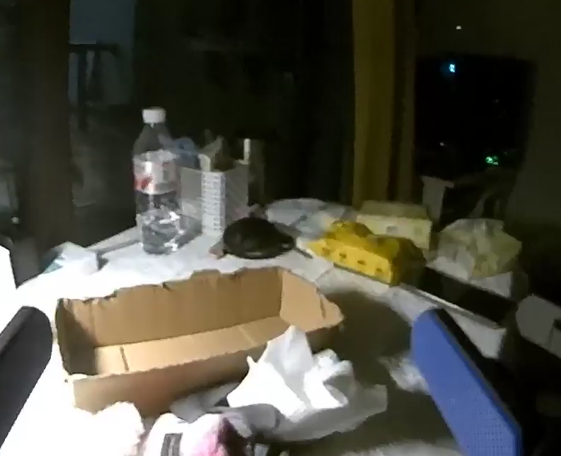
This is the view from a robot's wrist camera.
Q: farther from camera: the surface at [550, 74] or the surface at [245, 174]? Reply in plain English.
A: Probably the surface at [550, 74].
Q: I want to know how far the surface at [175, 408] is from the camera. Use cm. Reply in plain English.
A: Its depth is about 32.7 cm.
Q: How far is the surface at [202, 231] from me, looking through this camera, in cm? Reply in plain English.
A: 75.5 cm from the camera.
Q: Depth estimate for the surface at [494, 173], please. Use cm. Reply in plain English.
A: Its depth is about 160.5 cm.
